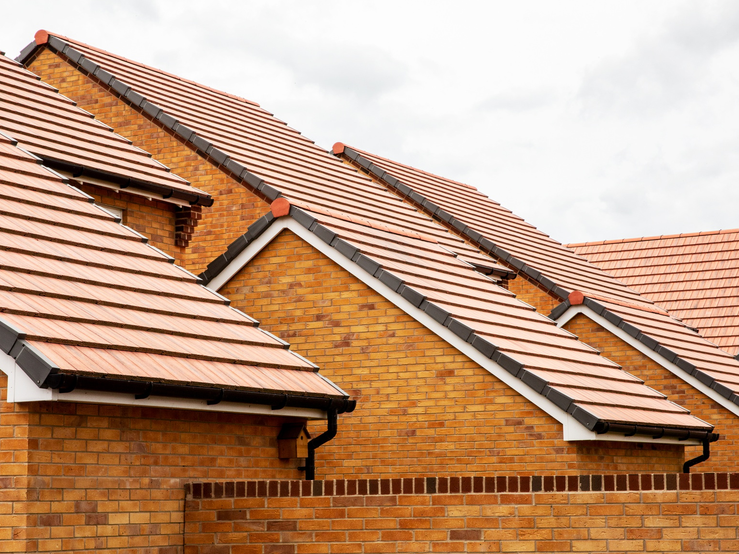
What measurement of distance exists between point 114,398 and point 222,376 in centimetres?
120

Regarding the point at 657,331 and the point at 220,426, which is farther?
the point at 657,331

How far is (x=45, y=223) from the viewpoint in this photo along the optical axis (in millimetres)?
9148

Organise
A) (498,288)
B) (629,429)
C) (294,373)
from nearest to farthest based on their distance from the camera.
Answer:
(294,373) < (629,429) < (498,288)

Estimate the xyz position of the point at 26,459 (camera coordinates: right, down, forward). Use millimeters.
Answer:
(-2147, 1147, 6740)

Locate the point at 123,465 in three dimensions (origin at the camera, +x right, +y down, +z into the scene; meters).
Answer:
(-1.72, 1.32, 7.56)

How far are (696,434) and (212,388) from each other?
794cm

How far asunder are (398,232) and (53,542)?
847 cm

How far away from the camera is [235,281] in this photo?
1303cm

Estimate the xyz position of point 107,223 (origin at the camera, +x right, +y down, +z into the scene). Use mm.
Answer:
(-2445, -500, 10042)

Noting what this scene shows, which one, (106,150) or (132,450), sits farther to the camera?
(106,150)

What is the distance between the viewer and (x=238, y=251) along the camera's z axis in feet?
42.3

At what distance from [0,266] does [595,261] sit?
22092 millimetres

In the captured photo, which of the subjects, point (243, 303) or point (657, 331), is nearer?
point (243, 303)

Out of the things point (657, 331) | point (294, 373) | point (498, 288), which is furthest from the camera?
point (657, 331)

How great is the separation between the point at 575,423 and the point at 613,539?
4.12 meters

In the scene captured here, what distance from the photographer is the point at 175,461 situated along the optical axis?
808 centimetres

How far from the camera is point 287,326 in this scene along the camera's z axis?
12.7 meters

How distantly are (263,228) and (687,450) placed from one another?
6.77 meters

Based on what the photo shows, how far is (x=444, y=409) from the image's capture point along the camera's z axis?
11879 mm

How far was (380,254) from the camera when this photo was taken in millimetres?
12911

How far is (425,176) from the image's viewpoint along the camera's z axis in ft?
75.0

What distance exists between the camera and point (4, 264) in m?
7.78
